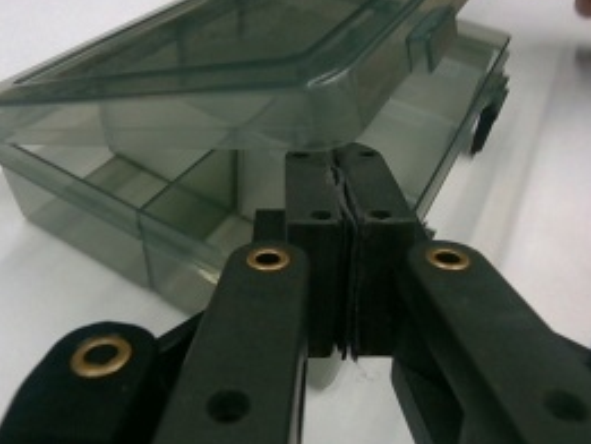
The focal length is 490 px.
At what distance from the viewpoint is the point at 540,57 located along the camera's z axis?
32.3 centimetres

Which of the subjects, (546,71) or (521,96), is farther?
(546,71)

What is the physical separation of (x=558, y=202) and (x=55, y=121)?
202mm

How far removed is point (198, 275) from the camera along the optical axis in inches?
5.44

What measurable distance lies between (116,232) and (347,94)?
91 millimetres

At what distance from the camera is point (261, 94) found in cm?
9.2

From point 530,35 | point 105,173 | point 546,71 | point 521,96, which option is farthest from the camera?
point 530,35

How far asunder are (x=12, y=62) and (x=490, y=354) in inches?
10.93

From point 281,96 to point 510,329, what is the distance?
5.5 cm

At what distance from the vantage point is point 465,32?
0.794 ft

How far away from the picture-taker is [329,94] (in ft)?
0.291

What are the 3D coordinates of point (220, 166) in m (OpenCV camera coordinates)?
(-0.025, -0.019, 0.165)

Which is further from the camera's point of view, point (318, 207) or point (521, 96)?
point (521, 96)

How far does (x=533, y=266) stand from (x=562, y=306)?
0.019 metres

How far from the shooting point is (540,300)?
0.179 meters

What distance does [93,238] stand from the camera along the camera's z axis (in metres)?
0.160

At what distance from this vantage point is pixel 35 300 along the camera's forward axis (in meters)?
0.159

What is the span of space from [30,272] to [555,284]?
18.8 centimetres

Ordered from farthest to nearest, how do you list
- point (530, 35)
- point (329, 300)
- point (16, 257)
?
point (530, 35) → point (16, 257) → point (329, 300)

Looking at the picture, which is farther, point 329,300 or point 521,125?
point 521,125

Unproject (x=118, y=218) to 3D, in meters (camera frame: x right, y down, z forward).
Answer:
(-0.049, -0.001, 0.137)

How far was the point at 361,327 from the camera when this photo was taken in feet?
0.286

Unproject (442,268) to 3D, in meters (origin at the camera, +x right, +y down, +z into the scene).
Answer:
(0.022, 0.007, 0.074)
